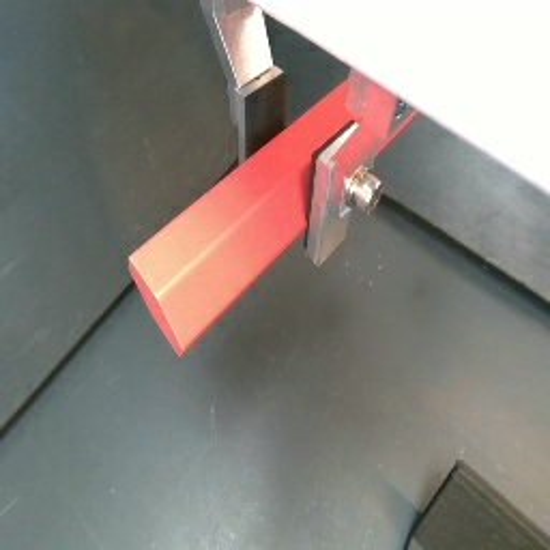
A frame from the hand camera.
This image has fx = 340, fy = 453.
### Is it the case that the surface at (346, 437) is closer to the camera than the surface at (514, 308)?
Yes

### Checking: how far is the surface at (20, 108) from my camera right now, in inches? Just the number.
7.5

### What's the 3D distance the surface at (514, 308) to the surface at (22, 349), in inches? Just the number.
12.5

